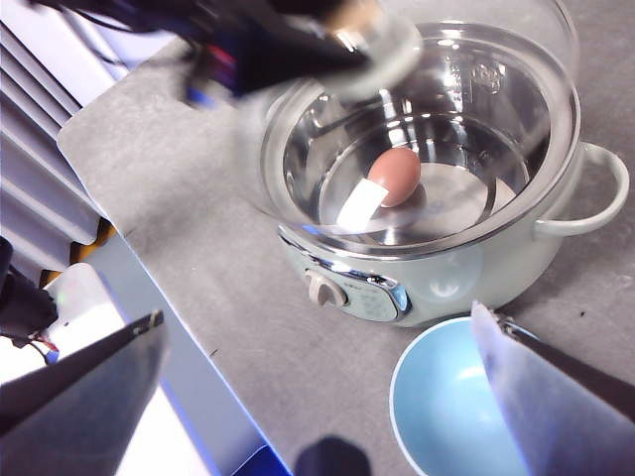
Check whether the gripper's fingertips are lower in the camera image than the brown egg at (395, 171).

Yes.

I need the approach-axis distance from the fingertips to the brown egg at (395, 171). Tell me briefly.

Close to 26.0 centimetres.

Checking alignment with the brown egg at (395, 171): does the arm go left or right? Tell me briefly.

Easy: right.

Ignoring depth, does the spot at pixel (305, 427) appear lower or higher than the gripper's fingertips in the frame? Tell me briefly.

In the frame, the spot at pixel (305, 427) appears lower than the gripper's fingertips.

